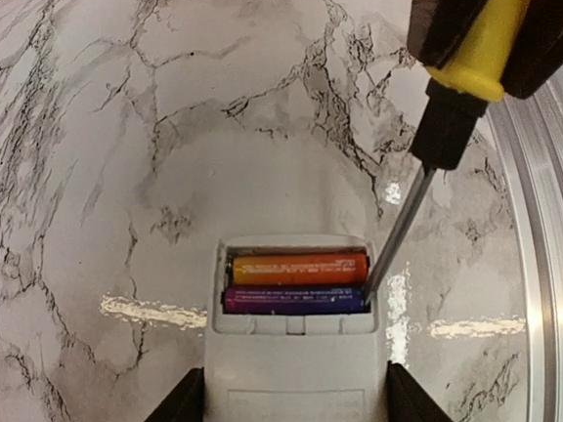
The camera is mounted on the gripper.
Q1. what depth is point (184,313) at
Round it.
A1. 11cm

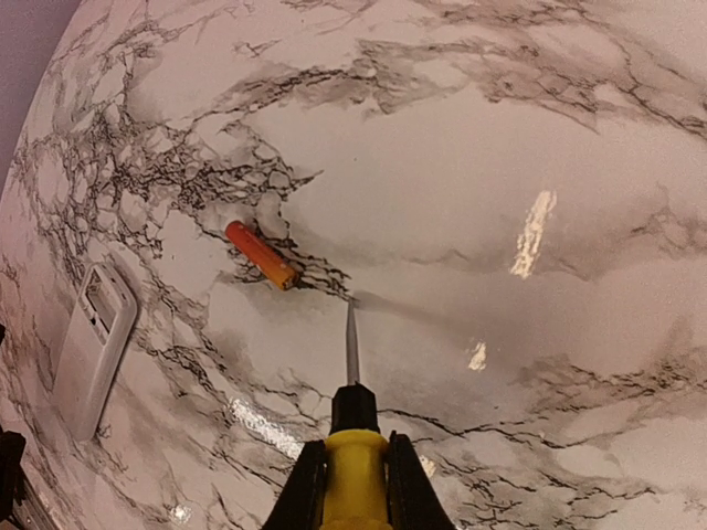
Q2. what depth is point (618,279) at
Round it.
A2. 11cm

